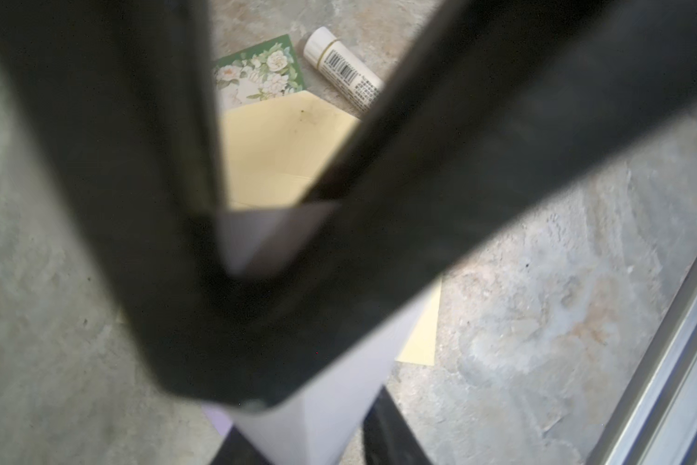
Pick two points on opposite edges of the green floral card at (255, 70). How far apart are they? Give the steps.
True span ≈ 4.3 cm
Opposite edges: (249, 47), (264, 99)
Span in pixels = √((264 - 249)² + (99 - 47)²) = 54 px
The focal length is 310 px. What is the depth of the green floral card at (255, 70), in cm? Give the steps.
Depth = focal length · true span / span in pixels = 310 · 4.3 / 54 = 24.7 cm
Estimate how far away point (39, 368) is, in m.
0.217
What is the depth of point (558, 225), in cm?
23.1
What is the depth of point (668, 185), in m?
0.236
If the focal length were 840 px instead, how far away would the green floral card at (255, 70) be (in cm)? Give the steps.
Depth = focal length · true span / span in pixels = 840 · 4.3 / 54 = 66.9 cm
